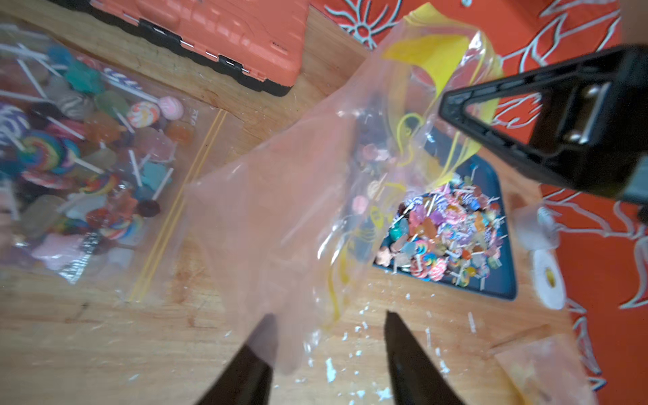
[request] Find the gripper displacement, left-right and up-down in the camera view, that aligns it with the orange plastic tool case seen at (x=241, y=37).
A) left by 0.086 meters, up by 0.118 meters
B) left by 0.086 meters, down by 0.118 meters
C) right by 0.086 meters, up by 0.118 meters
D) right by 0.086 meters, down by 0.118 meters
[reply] A) left by 0.086 meters, up by 0.118 meters
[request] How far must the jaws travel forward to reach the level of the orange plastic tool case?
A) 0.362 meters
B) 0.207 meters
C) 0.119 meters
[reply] B) 0.207 meters
